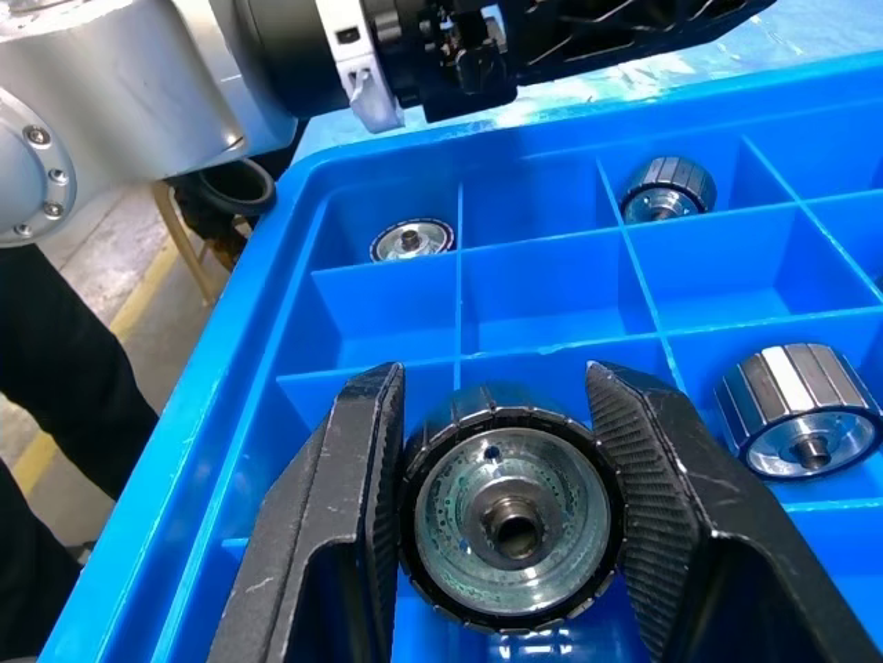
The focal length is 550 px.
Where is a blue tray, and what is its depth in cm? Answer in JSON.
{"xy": [547, 286], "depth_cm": 18.2}
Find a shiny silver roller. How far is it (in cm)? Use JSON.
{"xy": [802, 417], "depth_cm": 12.4}
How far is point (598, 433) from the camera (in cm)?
9.1
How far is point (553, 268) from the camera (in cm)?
17.8
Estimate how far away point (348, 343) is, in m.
0.20
